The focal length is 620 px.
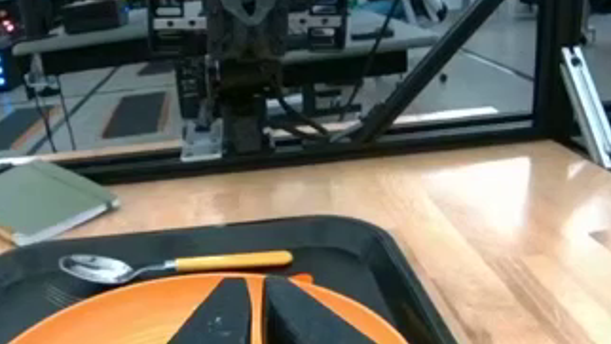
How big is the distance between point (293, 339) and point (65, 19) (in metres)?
1.20

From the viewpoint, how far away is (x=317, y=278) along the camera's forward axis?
480 millimetres

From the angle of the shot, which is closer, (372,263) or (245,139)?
(372,263)

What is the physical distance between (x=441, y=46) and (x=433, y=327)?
1.463 feet

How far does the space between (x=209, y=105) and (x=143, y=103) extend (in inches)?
160.38

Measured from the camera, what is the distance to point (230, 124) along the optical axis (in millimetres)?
747

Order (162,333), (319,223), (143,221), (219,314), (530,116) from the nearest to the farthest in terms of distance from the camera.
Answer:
1. (219,314)
2. (162,333)
3. (319,223)
4. (143,221)
5. (530,116)

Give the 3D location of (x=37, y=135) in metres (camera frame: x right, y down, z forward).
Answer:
(-1.967, -0.273, 4.272)

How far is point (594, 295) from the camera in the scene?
0.44 m

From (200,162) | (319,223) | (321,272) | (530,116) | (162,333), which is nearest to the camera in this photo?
(162,333)

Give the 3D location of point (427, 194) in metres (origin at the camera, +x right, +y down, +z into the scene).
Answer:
(0.116, 0.023, 0.633)

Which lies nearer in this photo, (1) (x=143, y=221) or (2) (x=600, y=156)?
(1) (x=143, y=221)

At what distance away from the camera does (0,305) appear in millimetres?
459

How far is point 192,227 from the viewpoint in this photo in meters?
0.54

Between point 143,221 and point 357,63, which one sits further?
point 357,63

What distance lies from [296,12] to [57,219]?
0.31 metres

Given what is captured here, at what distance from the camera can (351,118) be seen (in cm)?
91.1

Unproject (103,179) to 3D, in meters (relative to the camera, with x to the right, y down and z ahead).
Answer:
(-0.249, 0.008, 0.728)

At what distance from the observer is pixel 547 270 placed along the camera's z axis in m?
0.48

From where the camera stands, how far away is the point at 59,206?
2.067 ft

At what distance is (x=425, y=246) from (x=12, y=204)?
1.427 ft

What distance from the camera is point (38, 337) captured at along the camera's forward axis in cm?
36.4

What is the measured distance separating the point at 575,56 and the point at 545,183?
176 millimetres
